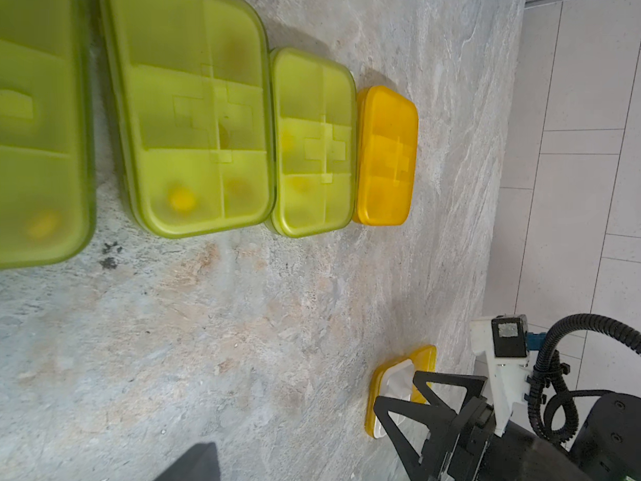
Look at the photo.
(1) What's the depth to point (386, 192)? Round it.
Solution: That's 0.27 m.
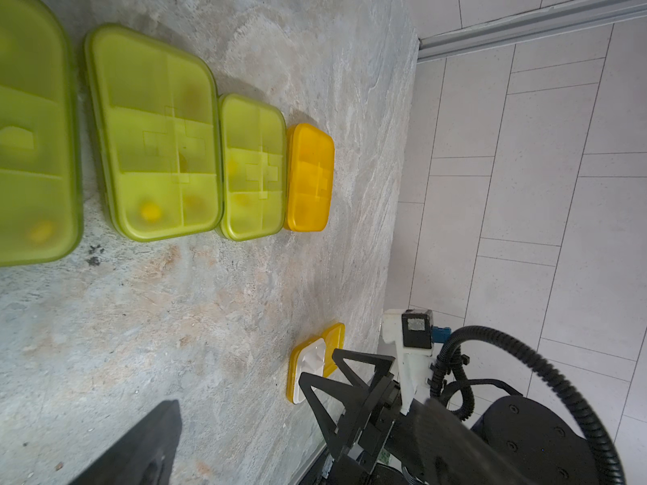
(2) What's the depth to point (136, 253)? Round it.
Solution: That's 0.15 m.
